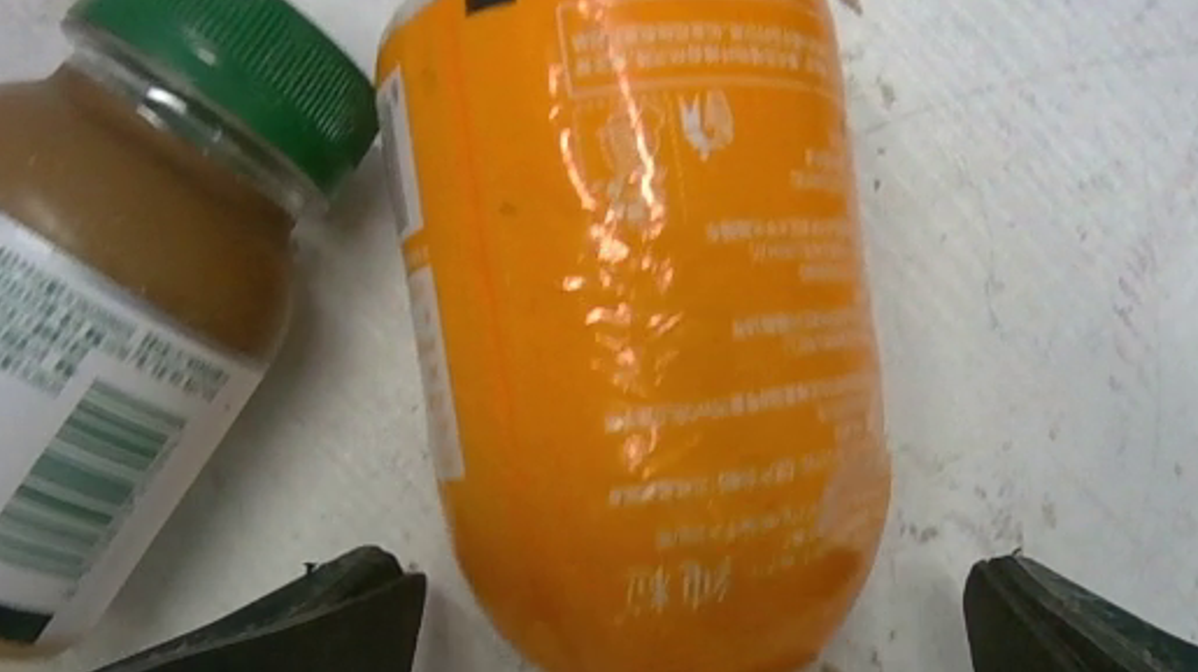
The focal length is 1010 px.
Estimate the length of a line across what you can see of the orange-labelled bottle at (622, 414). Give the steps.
Real span ≈ 5.7 cm
Opposite edges: (430, 439), (878, 383)
Apparent span = √((878 − 430)² + (439 − 383)²) = 451 px
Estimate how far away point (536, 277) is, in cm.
11.3
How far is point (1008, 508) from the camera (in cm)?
17.7
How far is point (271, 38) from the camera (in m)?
0.131
